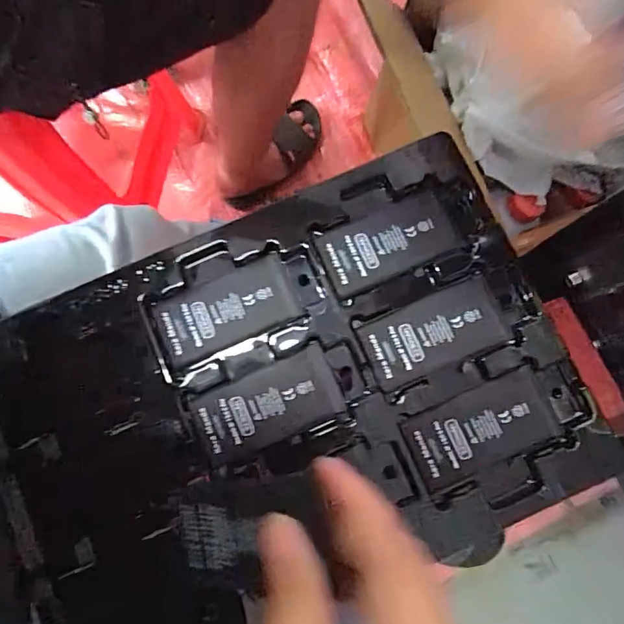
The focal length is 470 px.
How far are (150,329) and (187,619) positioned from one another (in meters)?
0.163

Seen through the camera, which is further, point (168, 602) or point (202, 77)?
point (202, 77)

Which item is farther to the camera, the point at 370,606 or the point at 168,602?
the point at 168,602

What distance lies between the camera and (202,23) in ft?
1.567

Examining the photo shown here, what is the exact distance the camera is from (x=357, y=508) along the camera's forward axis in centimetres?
16.2

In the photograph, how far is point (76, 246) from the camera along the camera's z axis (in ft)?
1.480

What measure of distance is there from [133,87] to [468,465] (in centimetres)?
102.4

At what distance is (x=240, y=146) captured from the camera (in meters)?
0.760

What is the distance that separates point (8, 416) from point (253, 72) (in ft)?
1.754

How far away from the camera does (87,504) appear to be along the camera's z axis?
26.8cm

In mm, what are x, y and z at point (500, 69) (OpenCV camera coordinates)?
(235, -303, 585)

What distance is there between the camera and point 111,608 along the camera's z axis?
0.259 m

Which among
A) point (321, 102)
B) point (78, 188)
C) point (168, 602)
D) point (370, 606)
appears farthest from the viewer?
point (321, 102)

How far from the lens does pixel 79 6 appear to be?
0.406 metres

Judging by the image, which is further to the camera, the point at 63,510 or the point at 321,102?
the point at 321,102

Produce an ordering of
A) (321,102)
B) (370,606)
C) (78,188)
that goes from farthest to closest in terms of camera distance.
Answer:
(321,102)
(78,188)
(370,606)

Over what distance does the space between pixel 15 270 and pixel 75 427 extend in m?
0.211

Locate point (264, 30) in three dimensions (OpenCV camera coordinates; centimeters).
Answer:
(-5.7, -33.9, 56.5)

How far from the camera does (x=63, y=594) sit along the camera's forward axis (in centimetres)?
25.9

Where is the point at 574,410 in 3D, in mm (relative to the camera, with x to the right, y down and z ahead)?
(152, 57, 272)

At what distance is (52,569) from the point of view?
260 millimetres

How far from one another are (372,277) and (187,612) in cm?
21.7

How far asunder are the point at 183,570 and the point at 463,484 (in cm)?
16.5
